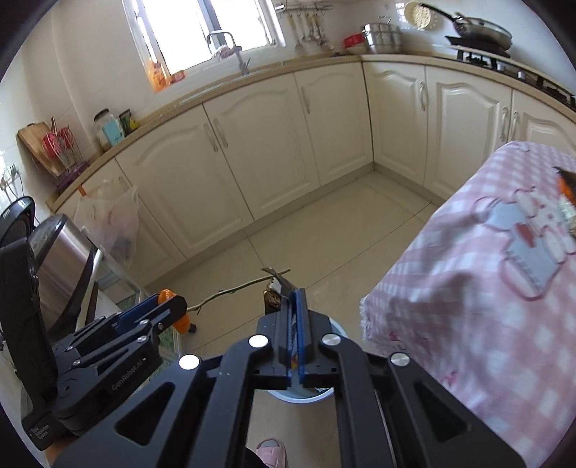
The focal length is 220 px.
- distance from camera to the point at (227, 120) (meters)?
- Around 0.808 m
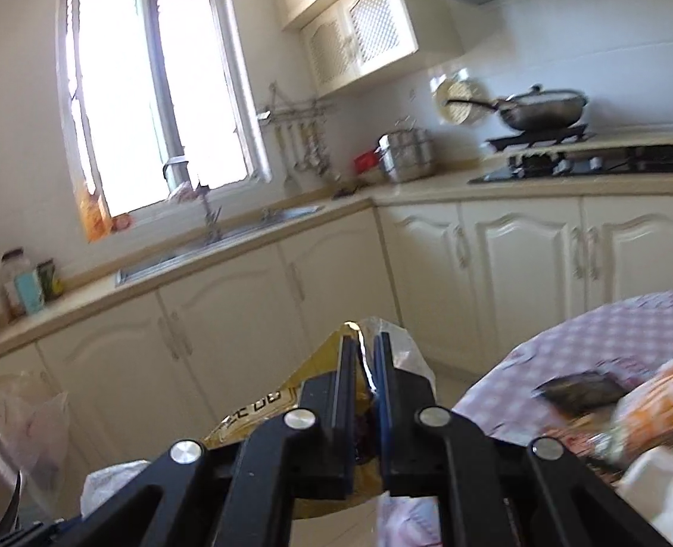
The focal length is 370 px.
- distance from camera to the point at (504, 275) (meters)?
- Around 1.045 m
